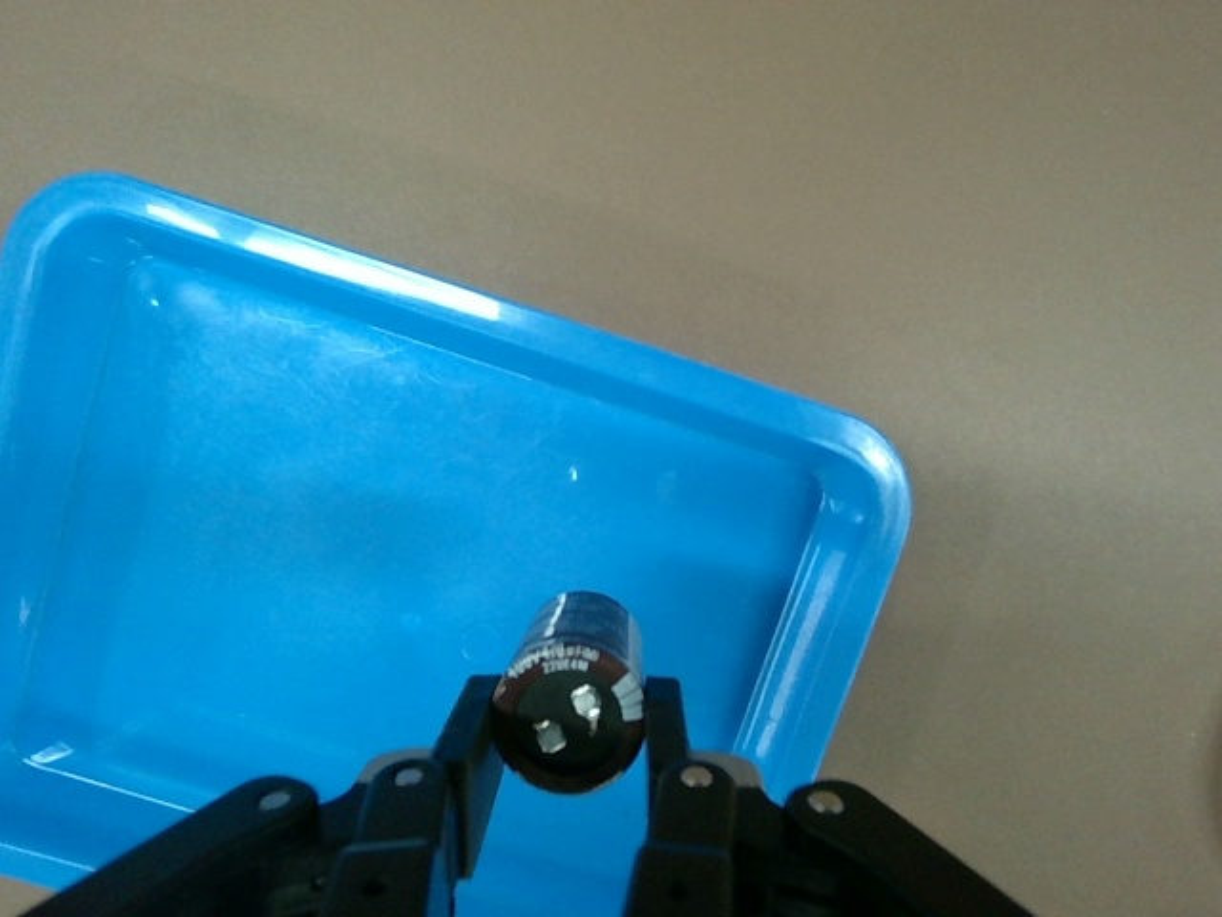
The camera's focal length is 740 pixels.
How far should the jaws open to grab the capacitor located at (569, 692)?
That'd be about 0.028 m.
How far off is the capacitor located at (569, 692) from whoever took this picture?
The capacitor located at (569, 692) sits about 0.140 m away.
